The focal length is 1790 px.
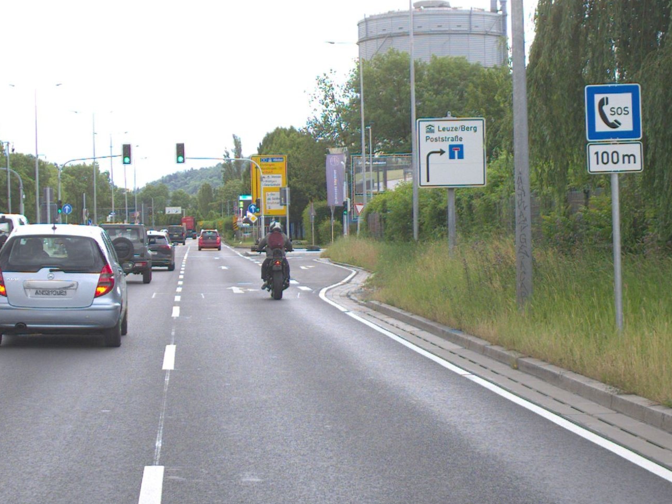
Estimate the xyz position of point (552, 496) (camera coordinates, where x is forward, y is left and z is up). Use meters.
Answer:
(10.40, -1.25, -1.41)

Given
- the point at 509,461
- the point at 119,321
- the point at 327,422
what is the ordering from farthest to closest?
the point at 119,321 → the point at 327,422 → the point at 509,461

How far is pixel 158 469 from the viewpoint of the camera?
11340 mm

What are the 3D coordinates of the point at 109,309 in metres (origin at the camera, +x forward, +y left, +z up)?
(21.75, 2.77, -0.70)

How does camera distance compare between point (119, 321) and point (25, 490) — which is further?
point (119, 321)

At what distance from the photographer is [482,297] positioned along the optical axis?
25637mm

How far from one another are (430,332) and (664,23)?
19.1ft

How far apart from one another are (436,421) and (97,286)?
824 centimetres

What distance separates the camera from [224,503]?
10117 millimetres

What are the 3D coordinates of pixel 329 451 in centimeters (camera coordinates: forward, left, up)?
(1243, 4, -138)

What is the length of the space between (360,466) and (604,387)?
5150mm

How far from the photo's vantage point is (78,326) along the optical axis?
21.7m

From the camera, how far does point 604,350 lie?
56.7 ft

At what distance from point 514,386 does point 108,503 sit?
823 centimetres

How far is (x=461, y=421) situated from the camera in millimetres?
14353

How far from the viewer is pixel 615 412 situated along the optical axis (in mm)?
15132

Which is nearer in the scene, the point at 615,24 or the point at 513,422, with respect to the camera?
the point at 513,422

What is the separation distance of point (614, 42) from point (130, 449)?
15719mm

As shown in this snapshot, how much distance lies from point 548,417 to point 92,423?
12.2 feet

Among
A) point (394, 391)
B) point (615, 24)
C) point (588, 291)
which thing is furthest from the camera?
point (615, 24)

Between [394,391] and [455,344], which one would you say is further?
[455,344]

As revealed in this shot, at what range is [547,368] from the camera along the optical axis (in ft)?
61.2

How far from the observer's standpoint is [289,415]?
1470 centimetres
